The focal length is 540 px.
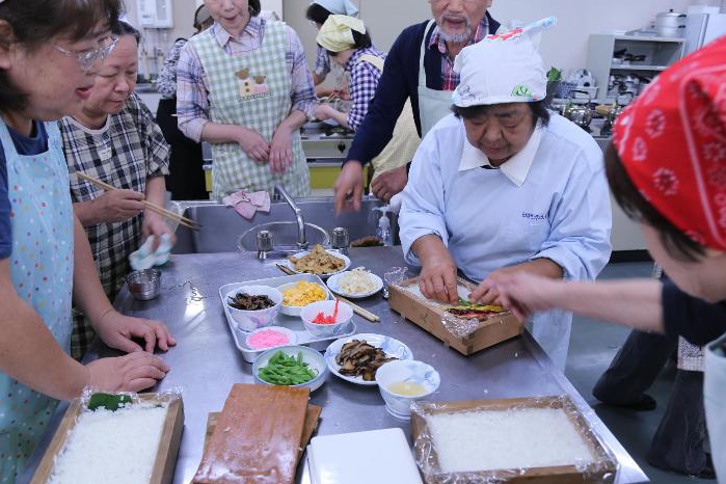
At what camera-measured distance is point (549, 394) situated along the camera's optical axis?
4.30ft

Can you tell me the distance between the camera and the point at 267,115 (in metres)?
2.98

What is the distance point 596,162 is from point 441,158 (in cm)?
48

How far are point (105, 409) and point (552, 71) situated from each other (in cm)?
554

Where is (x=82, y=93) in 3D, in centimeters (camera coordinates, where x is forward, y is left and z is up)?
(109, 57, 30)

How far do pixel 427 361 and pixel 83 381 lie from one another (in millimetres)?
818

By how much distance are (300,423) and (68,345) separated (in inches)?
27.8

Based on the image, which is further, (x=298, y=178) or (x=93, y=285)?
(x=298, y=178)

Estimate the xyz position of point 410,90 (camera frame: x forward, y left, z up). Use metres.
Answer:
(2.50, -0.22, 0.69)

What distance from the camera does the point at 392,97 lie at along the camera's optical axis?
8.26 ft

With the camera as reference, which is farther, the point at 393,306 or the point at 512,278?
the point at 393,306

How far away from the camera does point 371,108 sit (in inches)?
101

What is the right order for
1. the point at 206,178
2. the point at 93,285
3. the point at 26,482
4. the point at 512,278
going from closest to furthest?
the point at 26,482 < the point at 512,278 < the point at 93,285 < the point at 206,178

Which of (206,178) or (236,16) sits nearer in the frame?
(236,16)

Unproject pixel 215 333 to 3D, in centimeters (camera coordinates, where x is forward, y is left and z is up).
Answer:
(153, 42, -26)

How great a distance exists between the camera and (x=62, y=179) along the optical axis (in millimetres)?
1304

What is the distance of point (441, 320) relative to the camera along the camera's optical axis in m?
1.47

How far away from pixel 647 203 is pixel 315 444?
697 mm

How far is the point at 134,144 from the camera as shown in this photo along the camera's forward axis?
2054mm

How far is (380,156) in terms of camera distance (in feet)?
12.0

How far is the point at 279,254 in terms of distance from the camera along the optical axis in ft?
6.93

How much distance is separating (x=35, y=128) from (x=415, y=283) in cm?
110

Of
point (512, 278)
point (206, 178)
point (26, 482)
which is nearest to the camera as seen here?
point (26, 482)
